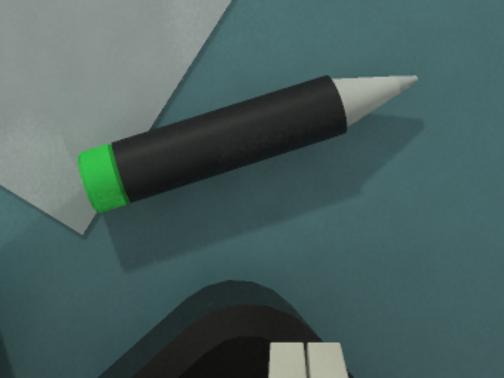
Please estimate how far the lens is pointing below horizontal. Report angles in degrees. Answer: About 84°
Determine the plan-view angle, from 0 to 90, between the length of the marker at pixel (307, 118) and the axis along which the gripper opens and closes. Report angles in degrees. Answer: About 18°
